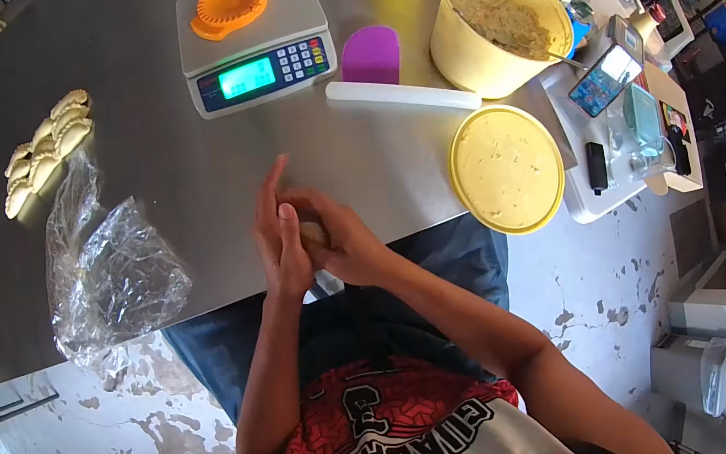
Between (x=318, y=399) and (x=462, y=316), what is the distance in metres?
0.221

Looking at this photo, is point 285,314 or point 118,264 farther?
point 118,264

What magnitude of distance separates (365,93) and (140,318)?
1.521ft

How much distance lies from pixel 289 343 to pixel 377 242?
6.08 inches

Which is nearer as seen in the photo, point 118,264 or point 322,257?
point 322,257

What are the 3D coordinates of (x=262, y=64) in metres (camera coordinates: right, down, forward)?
(-0.144, -0.233, 0.429)

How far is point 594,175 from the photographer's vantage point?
53.1 cm

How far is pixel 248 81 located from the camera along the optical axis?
1.430ft

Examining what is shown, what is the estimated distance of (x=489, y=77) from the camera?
0.411 m

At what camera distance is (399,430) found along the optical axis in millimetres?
330

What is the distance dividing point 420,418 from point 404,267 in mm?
182

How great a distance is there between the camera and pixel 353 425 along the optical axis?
1.181ft

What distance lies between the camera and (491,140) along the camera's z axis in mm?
468

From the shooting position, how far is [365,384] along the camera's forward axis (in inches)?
16.00

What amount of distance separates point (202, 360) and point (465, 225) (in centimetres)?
47.7

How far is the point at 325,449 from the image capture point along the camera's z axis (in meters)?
0.330

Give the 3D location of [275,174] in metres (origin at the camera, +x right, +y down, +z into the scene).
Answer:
(-0.093, -0.056, 0.350)

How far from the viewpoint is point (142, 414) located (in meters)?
1.145

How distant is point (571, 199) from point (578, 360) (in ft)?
3.951

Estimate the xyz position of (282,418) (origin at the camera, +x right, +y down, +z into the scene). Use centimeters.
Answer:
(-9.9, 23.4, 35.7)
